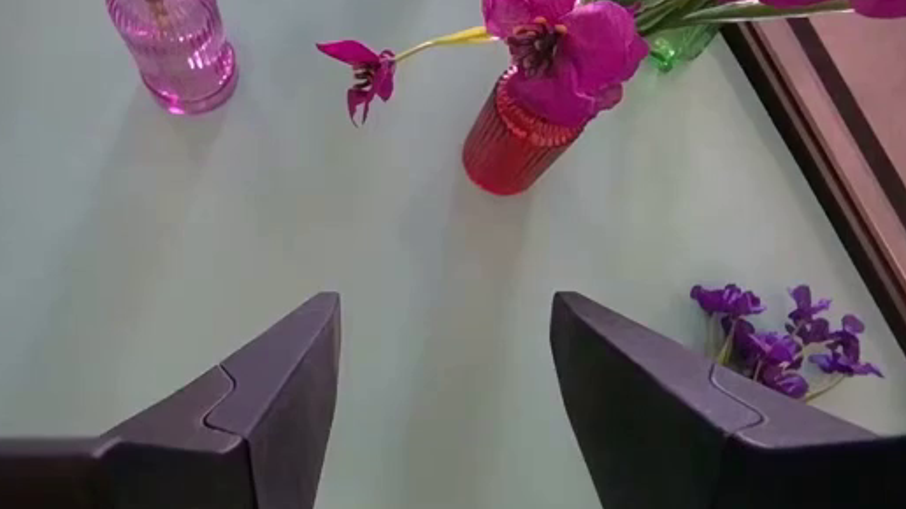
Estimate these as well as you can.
Should the gripper move to the right or to the left in order to pull away from the green vase at (x=680, y=44)?
left
Horizontally, relative to the red vase at (x=517, y=143), is the green vase at (x=680, y=44) left or right in the picture?
right
The pink vase at (x=160, y=2) stays where it is. Does the green vase at (x=680, y=44) need to be moved left or right to reach it?
left
In image coordinates, must the red vase at (x=517, y=143) move up or down to reach the pink vase at (x=160, y=2)?
up
Down or up in the picture: which way must the red vase at (x=517, y=143) go to end up at the green vase at (x=680, y=44)?
up
